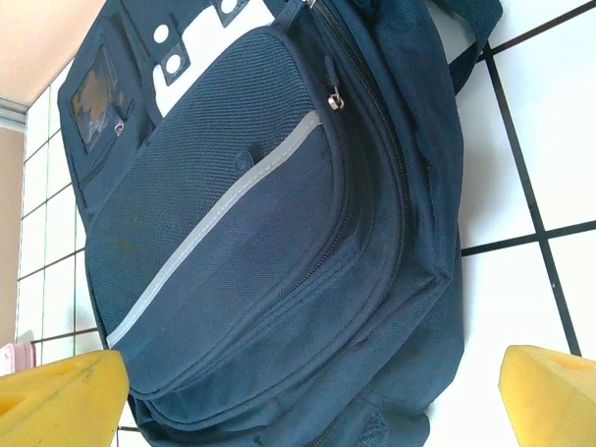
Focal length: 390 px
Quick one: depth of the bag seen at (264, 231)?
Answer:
around 7.3in
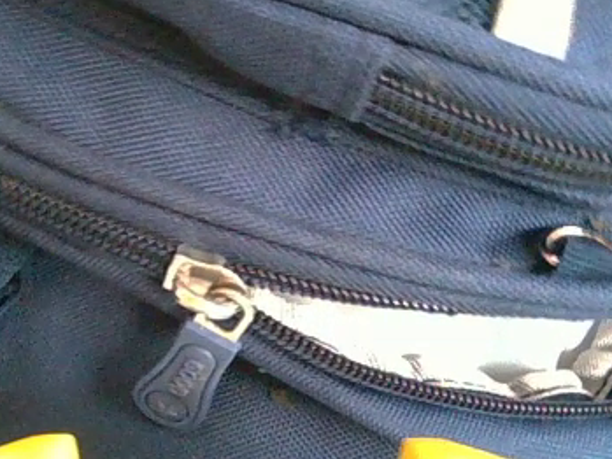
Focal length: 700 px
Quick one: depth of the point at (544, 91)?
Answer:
around 4.0in
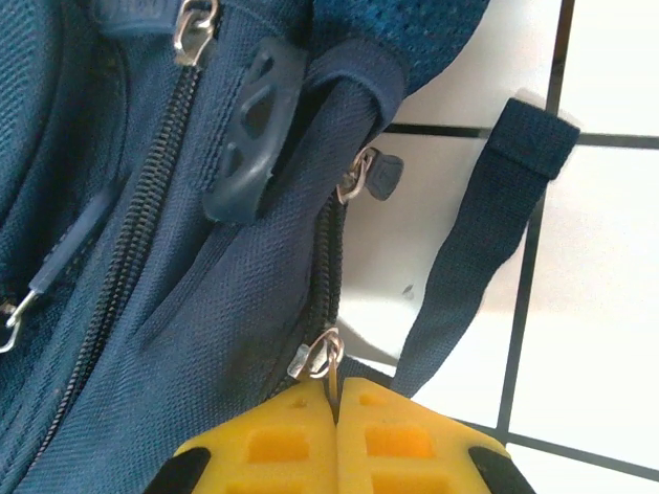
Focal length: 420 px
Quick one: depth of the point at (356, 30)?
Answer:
around 3.3in
